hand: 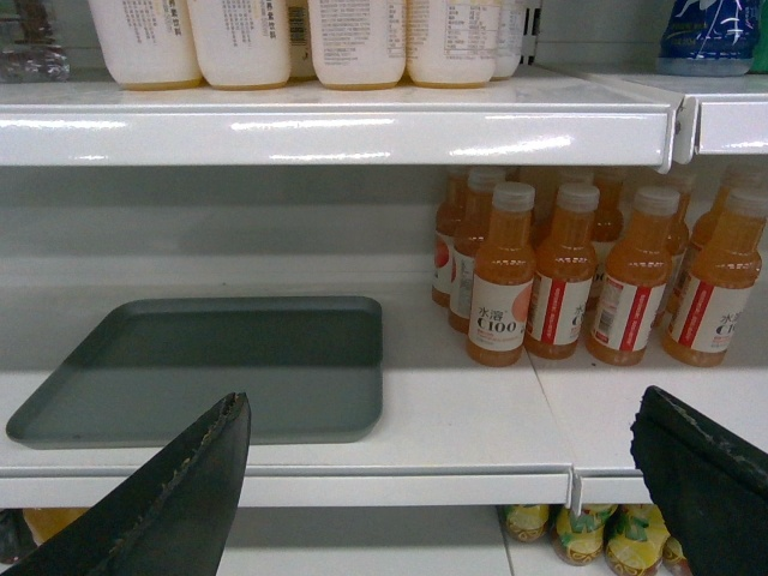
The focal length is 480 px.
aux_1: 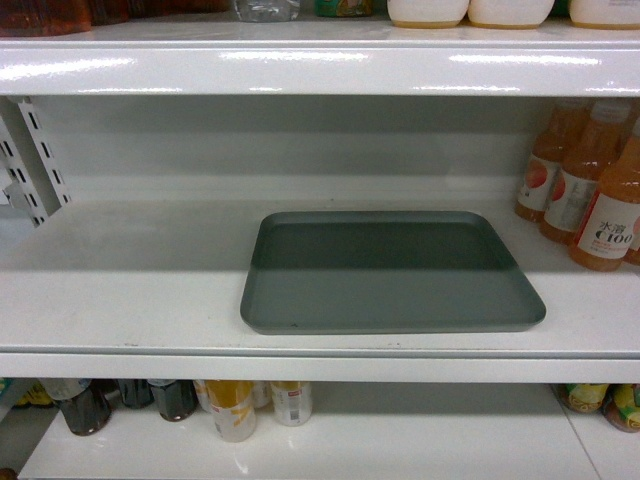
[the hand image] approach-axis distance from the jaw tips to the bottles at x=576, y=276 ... 368 millimetres
